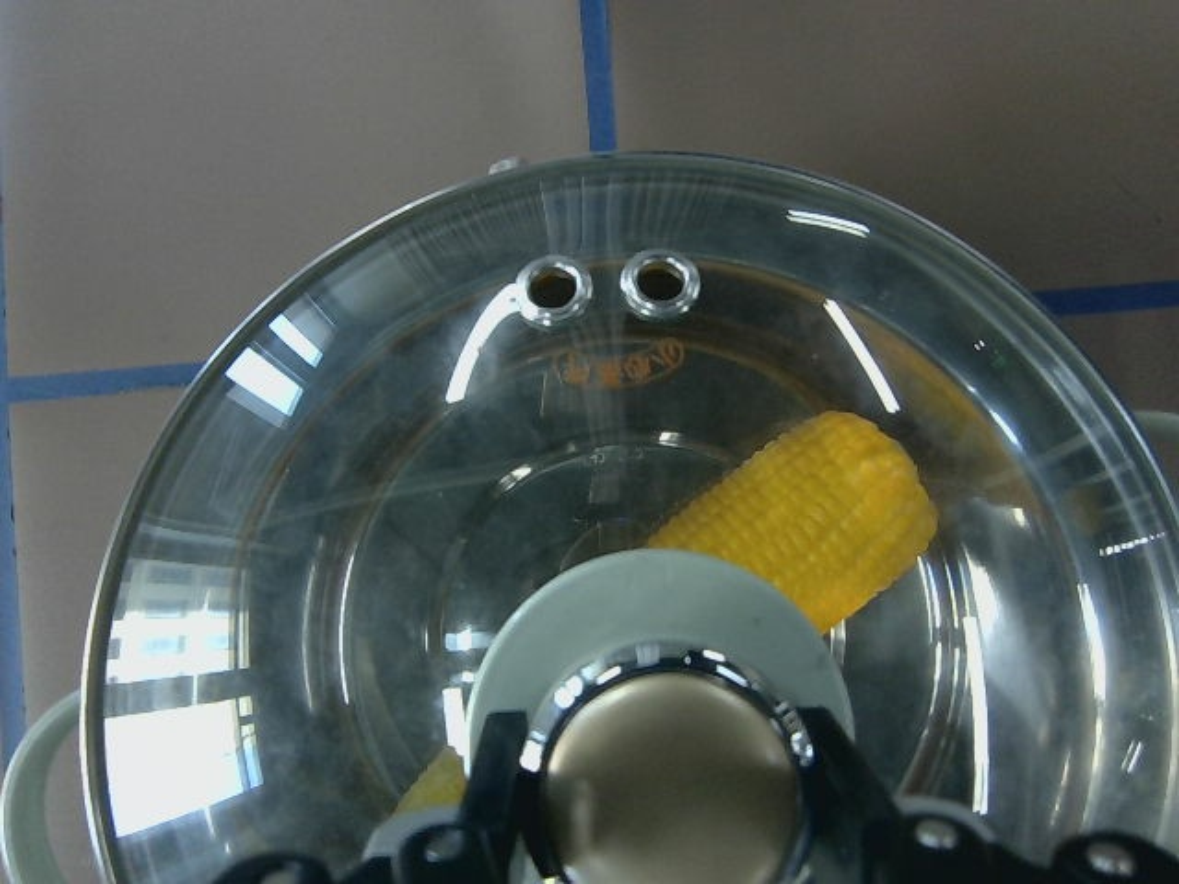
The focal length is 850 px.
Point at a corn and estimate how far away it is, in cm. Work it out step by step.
Pixel: (824, 514)
Edge pixels: (748, 460), (859, 608)
Size in pixels = √((859 - 748)² + (608 - 460)²) = 185 px
Actual size ≈ 5.0 cm
Distance = focal length · actual size / size in pixels = 850 · 5.0 / 185 = 23.0 cm
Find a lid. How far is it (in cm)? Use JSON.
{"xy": [334, 446], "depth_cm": 22.8}
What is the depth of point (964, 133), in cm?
32.2
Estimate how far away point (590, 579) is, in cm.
15.6
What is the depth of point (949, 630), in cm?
23.7
